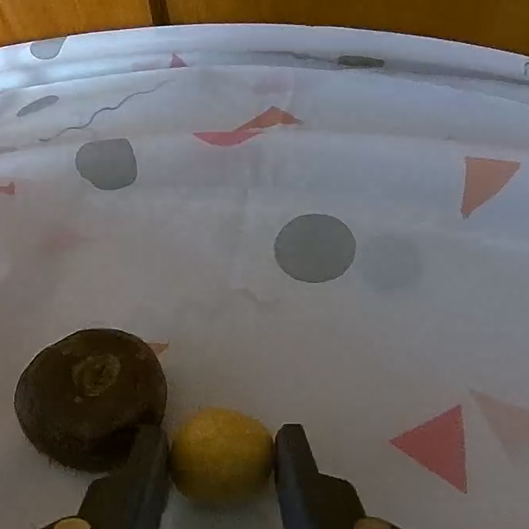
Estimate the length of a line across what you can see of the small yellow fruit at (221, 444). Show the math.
True size ≈ 2.4 cm
Edge pixels: (221, 407), (221, 505)
Apparent size = 505 - 407 = 98 px
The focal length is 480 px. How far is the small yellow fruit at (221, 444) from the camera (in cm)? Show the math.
Depth = focal length × true size / apparent size = 480 × 2.4 / 98 = 11.8 cm
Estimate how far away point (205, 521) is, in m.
0.118
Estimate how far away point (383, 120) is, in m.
0.225
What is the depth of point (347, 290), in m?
0.163
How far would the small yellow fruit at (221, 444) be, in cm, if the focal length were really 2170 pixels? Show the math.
Depth = focal length × true size / apparent size = 2170 × 2.4 / 98 = 53.1 cm
